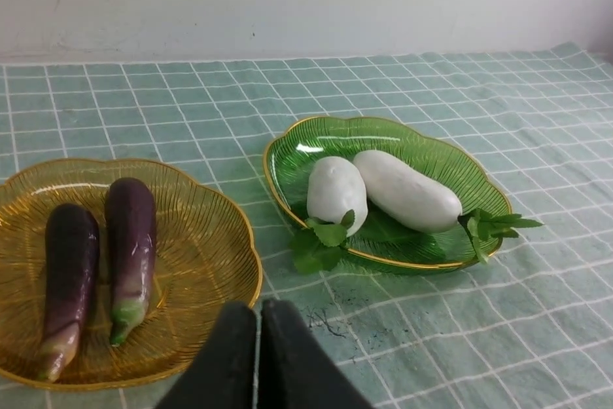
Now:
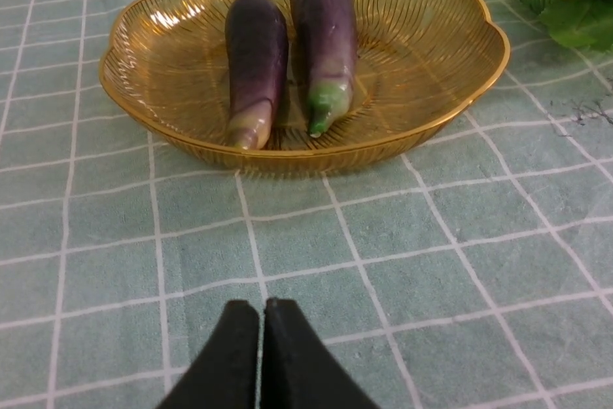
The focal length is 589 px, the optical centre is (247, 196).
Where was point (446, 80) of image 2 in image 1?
[222, 288]
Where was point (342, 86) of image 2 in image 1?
[140, 300]
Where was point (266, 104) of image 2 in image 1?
[75, 326]
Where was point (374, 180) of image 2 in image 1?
[158, 388]
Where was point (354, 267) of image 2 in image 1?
out of view
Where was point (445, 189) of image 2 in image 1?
hidden
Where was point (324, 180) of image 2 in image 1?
[119, 389]
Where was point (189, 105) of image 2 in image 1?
[8, 305]
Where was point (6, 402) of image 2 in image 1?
out of view
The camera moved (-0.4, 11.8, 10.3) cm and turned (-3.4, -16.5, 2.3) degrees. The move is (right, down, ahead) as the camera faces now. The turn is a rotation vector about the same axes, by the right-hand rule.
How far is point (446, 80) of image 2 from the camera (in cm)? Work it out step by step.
In image 1: (222, 288)
Lens distortion: small
With the camera's turn undone = (222, 288) rotated by (3.4, 16.5, -2.3) degrees = (397, 252)
Disparity in y = 252 - 80 = 172 px
Pixels from centre = 252 - 196 = 56 px
Depth = (focal length × move down - pixels from centre × move ahead) / disparity = (589 × 11.8 - 56 × 10.3) / 172 = (6950.2 - 576.8) / 172 = 6373.4 / 172 = 37.1 cm
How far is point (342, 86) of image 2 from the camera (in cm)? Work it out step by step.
In image 1: (140, 300)
Lens distortion: small
With the camera's turn undone = (140, 300) rotated by (3.4, 16.5, -2.3) degrees = (315, 264)
Disparity in y = 264 - 86 = 178 px
Pixels from centre = 264 - 196 = 68 px
Depth = (focal length × move down - pixels from centre × move ahead) / disparity = (589 × 11.8 - 68 × 10.3) / 178 = (6950.2 - 700.4) / 178 = 6249.8 / 178 = 35.1 cm
